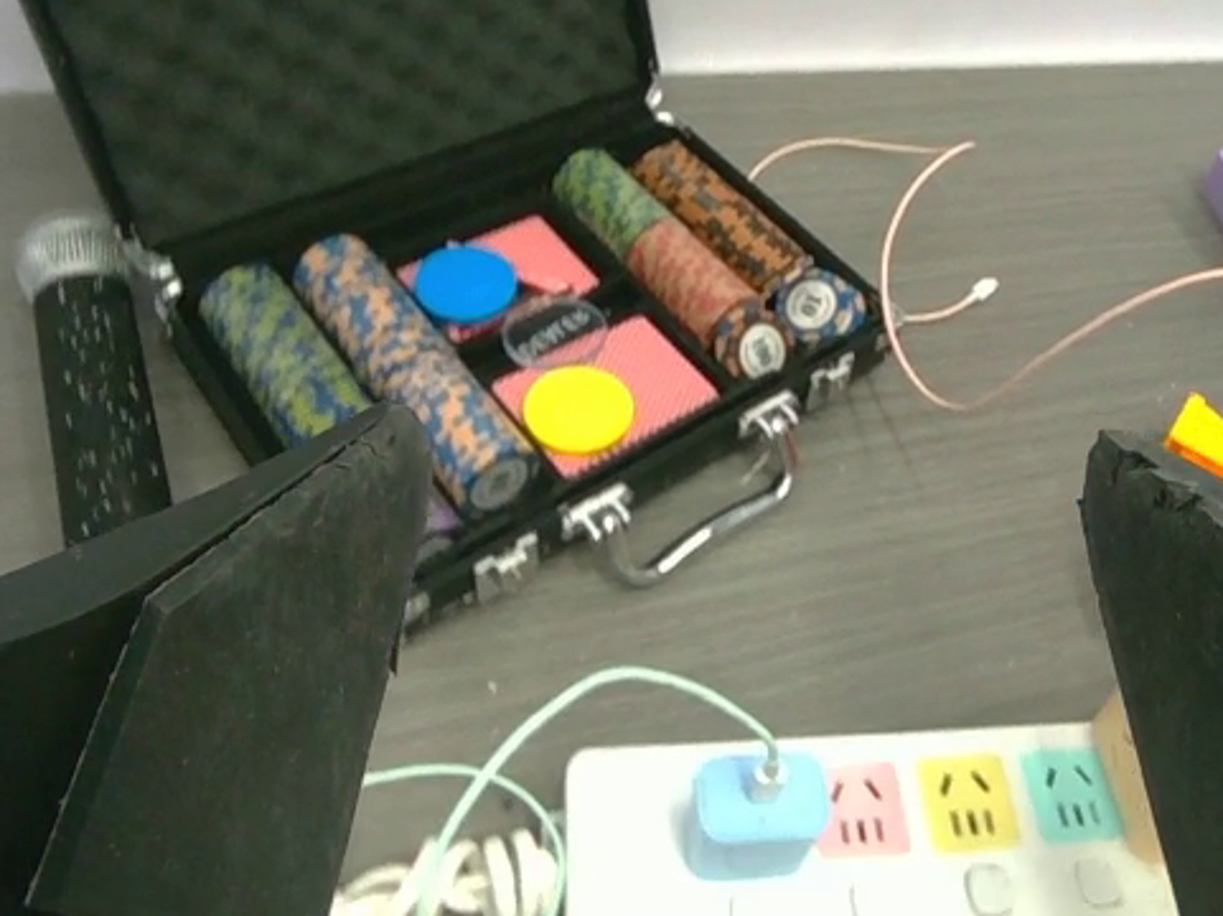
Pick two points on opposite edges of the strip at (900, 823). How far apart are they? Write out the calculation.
Physical size ~ 20.3 cm
Edge pixels: (565, 823), (1122, 823)
Size in the image = 1122 - 565 = 557 px
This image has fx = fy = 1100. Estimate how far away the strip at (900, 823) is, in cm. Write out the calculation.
Distance from the camera = focal length * physical size / size in the image = 1100 * 20.3 / 557 = 40.1 cm
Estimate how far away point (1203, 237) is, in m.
0.720
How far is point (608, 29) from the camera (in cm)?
63.4
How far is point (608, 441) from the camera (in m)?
0.490
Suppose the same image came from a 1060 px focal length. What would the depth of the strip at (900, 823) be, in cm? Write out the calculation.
Distance from the camera = focal length * physical size / size in the image = 1060 * 20.3 / 557 = 38.6 cm
